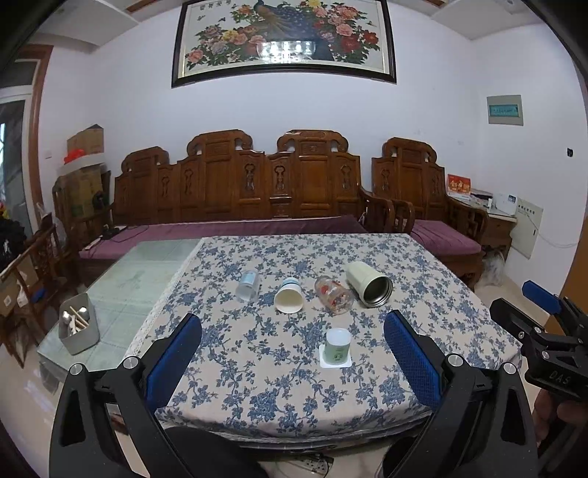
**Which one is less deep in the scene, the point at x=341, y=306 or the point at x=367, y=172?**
The point at x=341, y=306.

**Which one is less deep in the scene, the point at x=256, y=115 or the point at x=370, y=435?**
The point at x=370, y=435.

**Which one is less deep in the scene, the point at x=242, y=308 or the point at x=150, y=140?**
The point at x=242, y=308.

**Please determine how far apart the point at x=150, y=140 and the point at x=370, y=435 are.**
2.21 m.

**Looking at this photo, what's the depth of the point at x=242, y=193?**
1.60 m.

